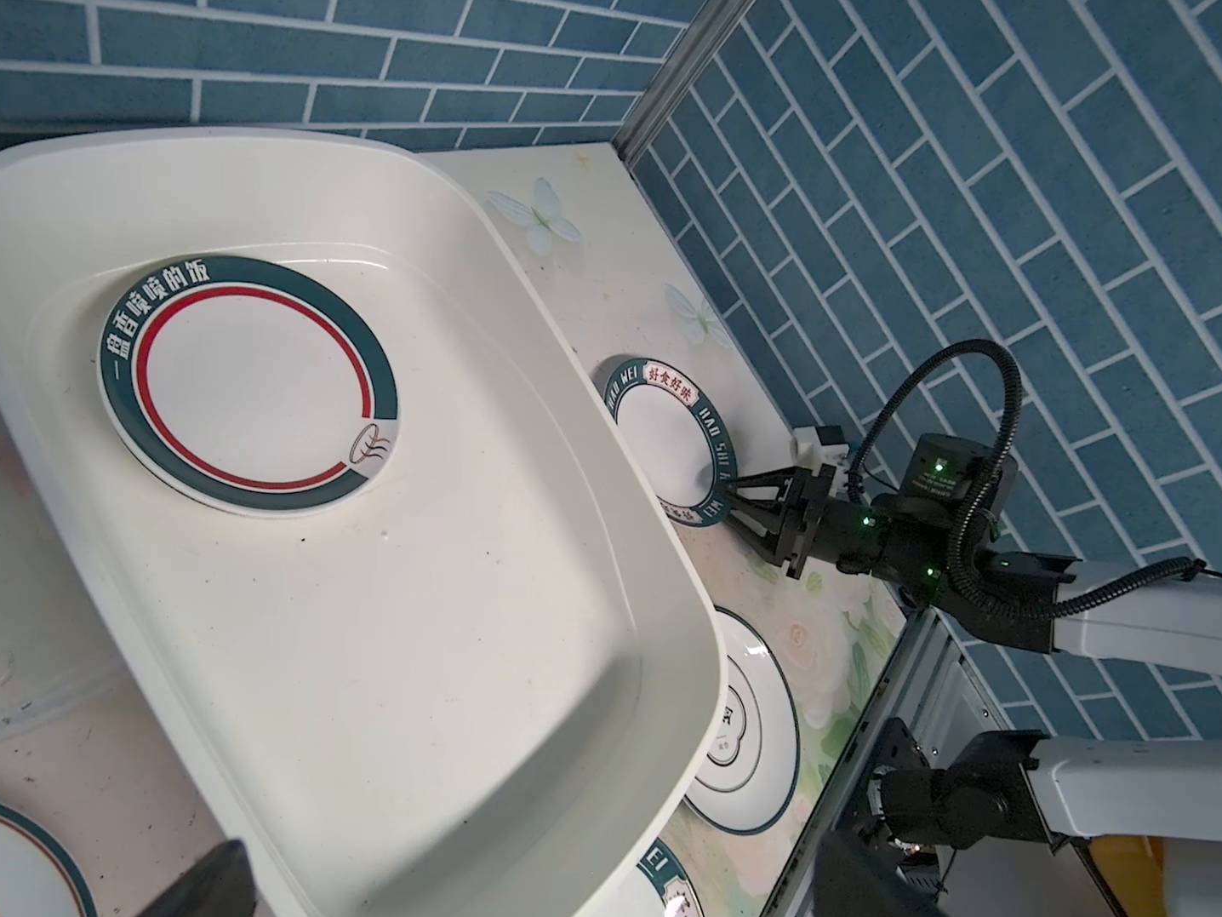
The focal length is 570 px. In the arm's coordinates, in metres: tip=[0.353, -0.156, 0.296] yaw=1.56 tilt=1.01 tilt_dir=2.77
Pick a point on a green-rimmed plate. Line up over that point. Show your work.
Green-rimmed plate: pixel (242, 367)
Where the gripper would land: (272, 840)
Offset right in the image ≈ -0.067 m
Offset up in the image ≈ 0.257 m
Image right, in the arm's axes = (cos(yaw), sin(yaw)) = (cos(1.56), sin(1.56)) = (0.011, 1.000)
Image up, in the arm's axes = (-sin(yaw), cos(yaw)) = (-1.000, 0.011)
Move = offset right × image right + offset up × image up = -0.067 × (0.011, 1.000) + 0.257 × (-1.000, 0.011) = (-0.258, -0.064) m
Goal = tip + move = (0.353, -0.156) + (-0.258, -0.064) = (0.095, -0.220) m
Length of the move = √((-0.258)² + (-0.064)²) = 0.266 m
Already lined up (within 0.02 m)? 0.266 ≥ 0.02, so no
